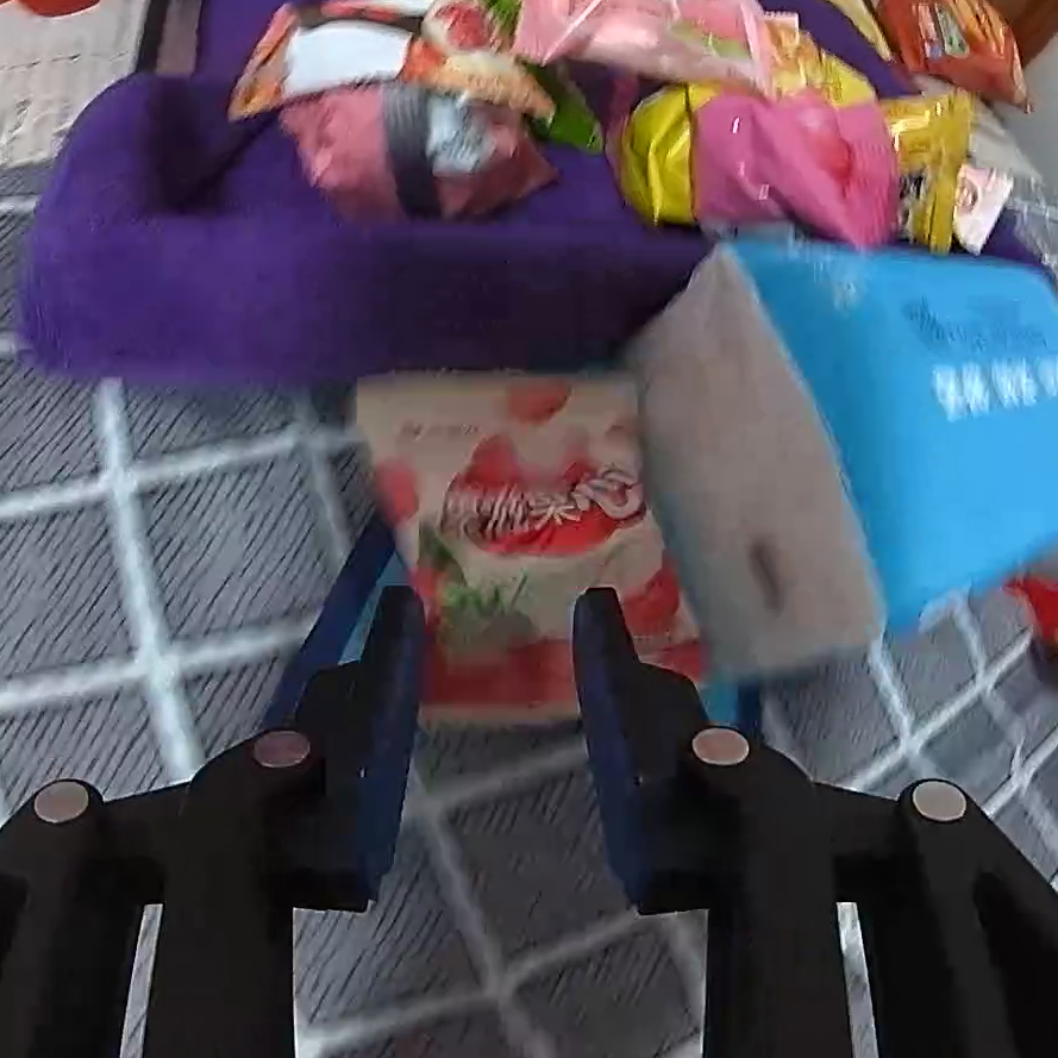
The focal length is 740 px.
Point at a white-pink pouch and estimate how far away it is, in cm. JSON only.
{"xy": [511, 538], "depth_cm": 15.1}
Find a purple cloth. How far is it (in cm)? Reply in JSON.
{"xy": [225, 240], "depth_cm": 12.8}
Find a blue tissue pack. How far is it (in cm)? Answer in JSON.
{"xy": [927, 419], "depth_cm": 13.3}
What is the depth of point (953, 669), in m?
0.176
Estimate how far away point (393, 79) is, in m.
0.131
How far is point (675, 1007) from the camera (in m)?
0.113
